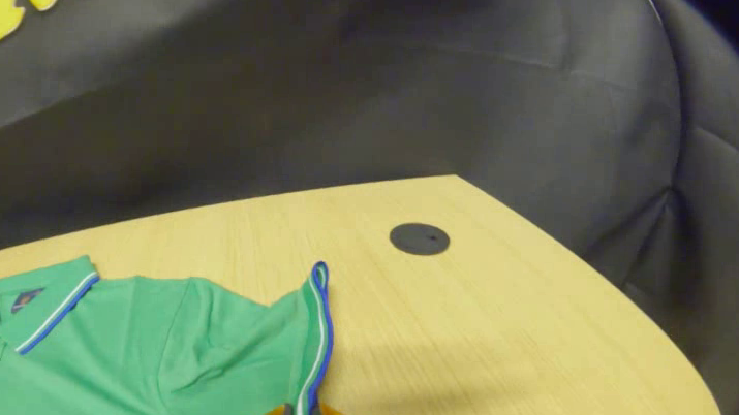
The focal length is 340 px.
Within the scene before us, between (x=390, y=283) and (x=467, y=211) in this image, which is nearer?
(x=390, y=283)

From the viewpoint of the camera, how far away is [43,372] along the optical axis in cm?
11.0

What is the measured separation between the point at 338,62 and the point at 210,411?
0.37m

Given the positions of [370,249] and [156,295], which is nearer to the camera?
[156,295]

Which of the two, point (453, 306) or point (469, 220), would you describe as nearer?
point (453, 306)

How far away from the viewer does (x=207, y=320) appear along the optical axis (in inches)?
7.06

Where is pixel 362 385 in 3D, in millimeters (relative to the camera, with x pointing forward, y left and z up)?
(153, 0, -106)

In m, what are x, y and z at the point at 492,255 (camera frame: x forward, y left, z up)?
(0.277, -0.110, -0.043)

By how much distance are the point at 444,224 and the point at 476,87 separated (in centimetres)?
20.9

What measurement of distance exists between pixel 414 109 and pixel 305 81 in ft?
0.44

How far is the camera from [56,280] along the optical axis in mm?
199

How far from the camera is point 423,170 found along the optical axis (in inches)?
17.39

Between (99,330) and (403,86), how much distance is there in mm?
402

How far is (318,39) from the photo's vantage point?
315 mm

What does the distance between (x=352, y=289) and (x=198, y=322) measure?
0.11 meters

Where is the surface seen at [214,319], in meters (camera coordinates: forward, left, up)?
(0.182, 0.097, -0.079)

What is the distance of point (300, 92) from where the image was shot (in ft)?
1.13

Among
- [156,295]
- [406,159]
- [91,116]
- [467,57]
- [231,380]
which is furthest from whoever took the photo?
[406,159]

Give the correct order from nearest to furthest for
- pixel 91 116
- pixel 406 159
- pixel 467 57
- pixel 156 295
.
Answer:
pixel 156 295, pixel 91 116, pixel 467 57, pixel 406 159

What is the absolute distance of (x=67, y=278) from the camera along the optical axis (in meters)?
0.20

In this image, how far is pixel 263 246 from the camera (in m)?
0.28

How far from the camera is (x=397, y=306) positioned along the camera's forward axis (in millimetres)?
215

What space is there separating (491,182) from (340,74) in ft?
0.85
